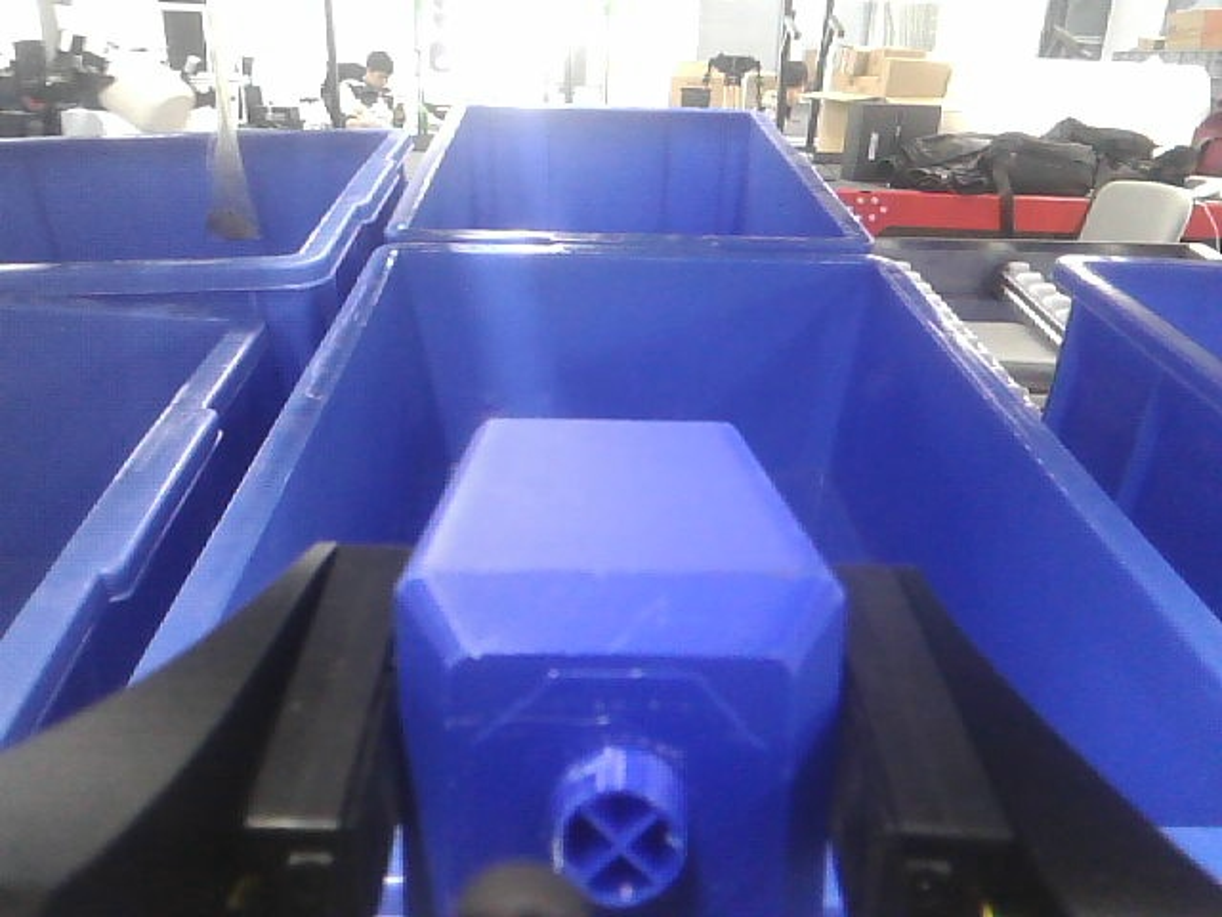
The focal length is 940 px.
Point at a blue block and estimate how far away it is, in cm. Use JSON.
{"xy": [611, 554], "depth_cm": 9.0}
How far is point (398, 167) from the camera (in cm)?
73.5
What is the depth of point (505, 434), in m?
0.12
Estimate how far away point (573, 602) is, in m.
0.08
